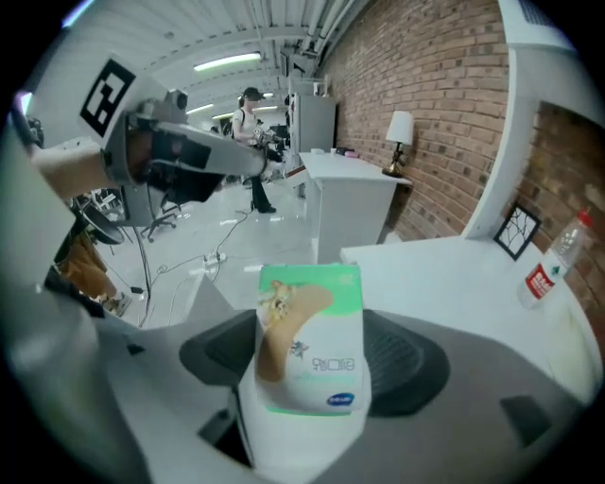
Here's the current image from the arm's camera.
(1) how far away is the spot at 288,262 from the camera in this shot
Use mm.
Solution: 1259
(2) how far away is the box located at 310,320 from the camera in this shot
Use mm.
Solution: 82
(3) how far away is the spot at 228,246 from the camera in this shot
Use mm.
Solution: 1404
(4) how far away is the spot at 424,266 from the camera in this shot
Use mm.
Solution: 206
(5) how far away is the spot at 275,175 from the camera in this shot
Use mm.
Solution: 3336
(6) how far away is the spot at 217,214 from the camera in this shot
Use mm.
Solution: 1996
